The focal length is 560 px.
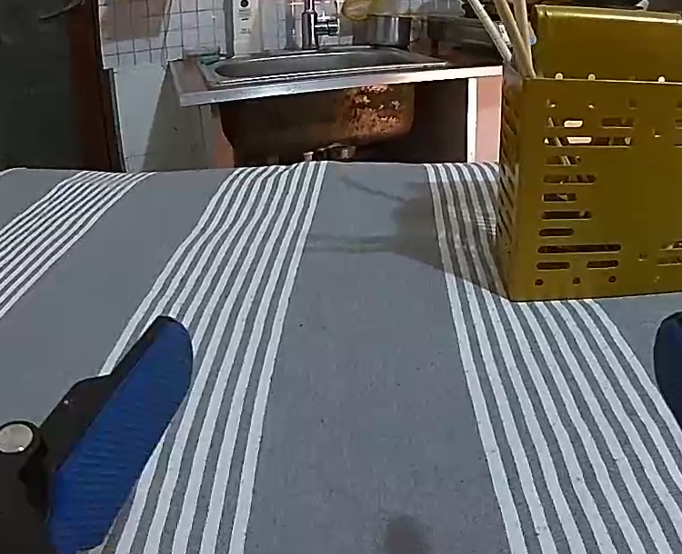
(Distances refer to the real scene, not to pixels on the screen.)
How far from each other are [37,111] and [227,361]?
4.865 feet

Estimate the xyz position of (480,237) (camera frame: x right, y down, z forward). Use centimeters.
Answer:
(9.8, -2.7, 38.9)

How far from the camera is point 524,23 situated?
24.3cm

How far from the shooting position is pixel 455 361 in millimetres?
271

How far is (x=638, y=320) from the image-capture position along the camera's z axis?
0.282m

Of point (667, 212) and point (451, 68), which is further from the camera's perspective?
point (451, 68)

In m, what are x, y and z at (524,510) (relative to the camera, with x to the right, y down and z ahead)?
(0.063, 0.090, 0.189)

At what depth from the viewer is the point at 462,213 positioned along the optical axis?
16.51 inches

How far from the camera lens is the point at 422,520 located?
0.625ft

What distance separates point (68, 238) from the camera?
1.316 ft

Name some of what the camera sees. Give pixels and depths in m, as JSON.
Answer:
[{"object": "table", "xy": [328, 403], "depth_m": 0.251}, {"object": "yellow slotted holder", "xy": [629, 184], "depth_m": 0.276}]

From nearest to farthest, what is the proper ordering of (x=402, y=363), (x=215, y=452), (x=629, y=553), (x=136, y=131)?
1. (x=629, y=553)
2. (x=215, y=452)
3. (x=402, y=363)
4. (x=136, y=131)

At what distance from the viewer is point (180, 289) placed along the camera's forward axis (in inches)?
13.37

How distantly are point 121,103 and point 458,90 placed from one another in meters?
0.946

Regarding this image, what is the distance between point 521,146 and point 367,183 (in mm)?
209

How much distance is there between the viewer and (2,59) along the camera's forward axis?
1309 millimetres

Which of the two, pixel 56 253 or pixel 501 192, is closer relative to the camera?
pixel 501 192

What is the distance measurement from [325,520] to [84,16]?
5.060 ft
